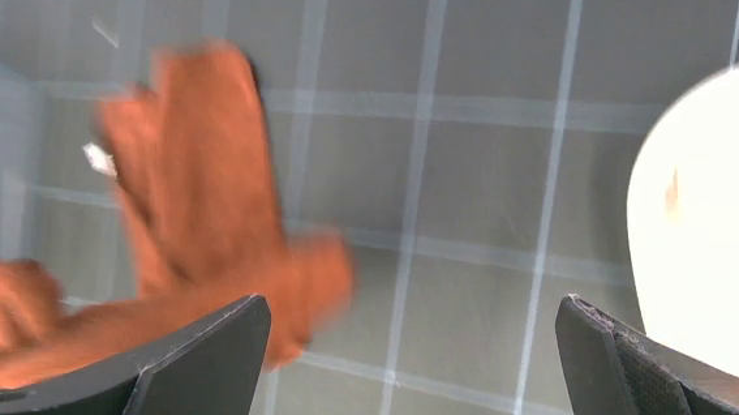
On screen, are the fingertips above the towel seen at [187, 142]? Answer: No.
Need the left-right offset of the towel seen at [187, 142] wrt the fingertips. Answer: My estimate is 20.8cm to the left.
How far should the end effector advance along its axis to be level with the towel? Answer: It's 28.3cm.
